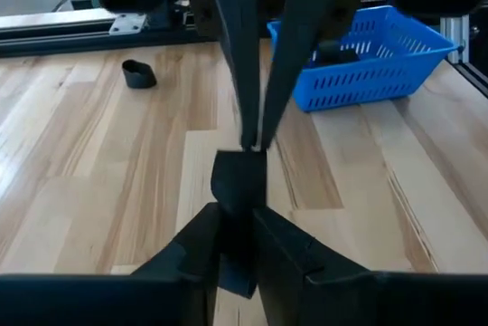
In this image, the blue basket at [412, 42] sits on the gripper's right.
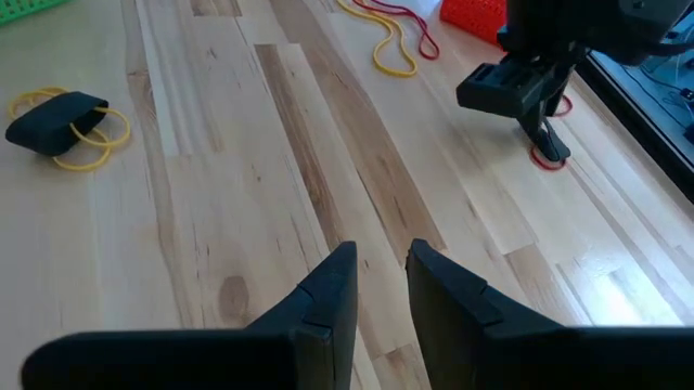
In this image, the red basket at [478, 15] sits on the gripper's right.
